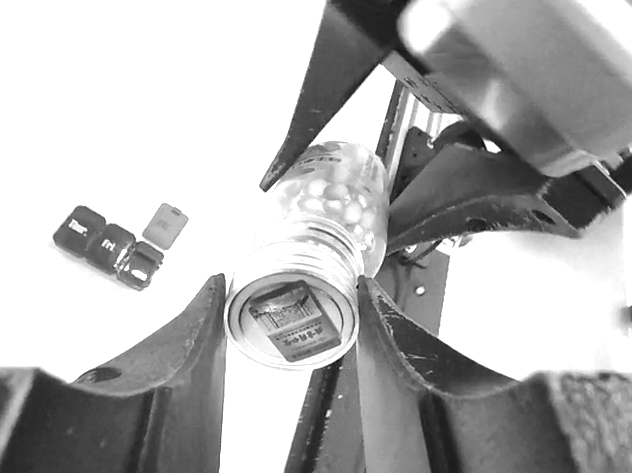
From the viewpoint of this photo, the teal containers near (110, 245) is 39 centimeters away.
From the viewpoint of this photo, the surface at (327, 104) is 16 centimeters away.
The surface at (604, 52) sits 7 centimeters from the camera.
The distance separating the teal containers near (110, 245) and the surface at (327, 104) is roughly 29 centimeters.
